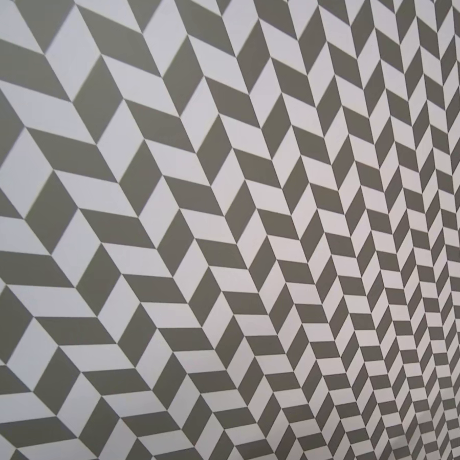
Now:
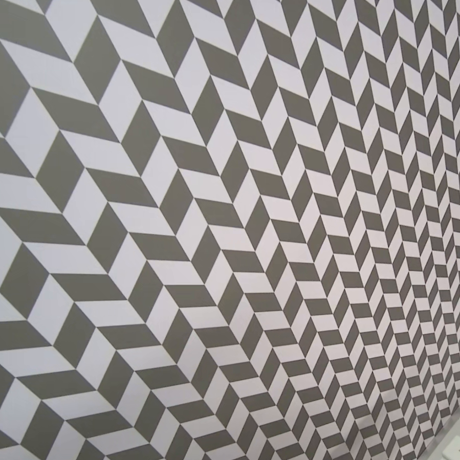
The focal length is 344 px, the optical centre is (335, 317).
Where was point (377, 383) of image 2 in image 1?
[413, 403]
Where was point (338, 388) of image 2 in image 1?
[376, 405]
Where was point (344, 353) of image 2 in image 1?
[383, 370]
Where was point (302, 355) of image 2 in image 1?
[343, 369]
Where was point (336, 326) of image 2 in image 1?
[378, 342]
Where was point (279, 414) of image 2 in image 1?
[316, 427]
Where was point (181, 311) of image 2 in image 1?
[234, 317]
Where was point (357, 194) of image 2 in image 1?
[408, 211]
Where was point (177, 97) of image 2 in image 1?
[249, 110]
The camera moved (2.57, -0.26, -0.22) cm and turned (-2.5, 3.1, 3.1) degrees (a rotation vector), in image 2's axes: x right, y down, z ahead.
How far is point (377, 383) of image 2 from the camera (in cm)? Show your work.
Match in image 1: (413, 403)
Lens distortion: small, but non-square pixels can throw off triangulation
Depth by eye ≈ 45.2 cm
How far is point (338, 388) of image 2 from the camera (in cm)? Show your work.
Match in image 1: (376, 405)
Lens distortion: small, but non-square pixels can throw off triangulation
Depth by eye ≈ 40.3 cm
